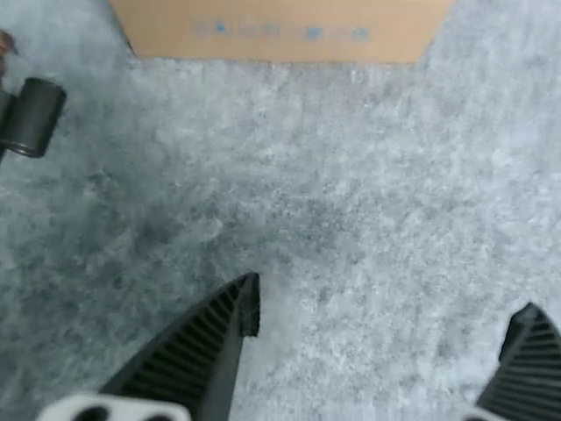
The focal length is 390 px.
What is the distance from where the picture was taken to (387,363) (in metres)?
0.173

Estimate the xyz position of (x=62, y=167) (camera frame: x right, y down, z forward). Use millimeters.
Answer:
(-106, -21, 185)

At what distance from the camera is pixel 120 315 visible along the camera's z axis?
0.555 ft

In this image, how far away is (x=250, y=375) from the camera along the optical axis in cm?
16.7

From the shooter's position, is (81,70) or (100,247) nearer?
(100,247)

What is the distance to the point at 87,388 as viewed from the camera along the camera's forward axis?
16.1 centimetres

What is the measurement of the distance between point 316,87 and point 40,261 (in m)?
0.154

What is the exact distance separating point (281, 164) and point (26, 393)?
0.145 meters

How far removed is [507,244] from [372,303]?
7.4 cm

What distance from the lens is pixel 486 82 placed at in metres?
0.216

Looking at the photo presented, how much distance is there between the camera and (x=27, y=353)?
0.163m

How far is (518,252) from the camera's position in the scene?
0.191 meters

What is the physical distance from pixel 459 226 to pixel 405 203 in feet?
0.093

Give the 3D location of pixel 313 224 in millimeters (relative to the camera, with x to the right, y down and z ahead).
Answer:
(11, 7, 187)

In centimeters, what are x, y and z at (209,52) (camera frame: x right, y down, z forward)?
(-4.1, -8.0, 19.9)

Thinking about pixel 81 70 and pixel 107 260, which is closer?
pixel 107 260

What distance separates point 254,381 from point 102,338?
2.62 inches

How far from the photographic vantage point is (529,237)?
19.4cm

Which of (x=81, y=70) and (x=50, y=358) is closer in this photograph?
(x=50, y=358)

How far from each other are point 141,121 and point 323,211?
0.099 m

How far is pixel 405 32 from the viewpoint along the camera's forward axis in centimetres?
19.1
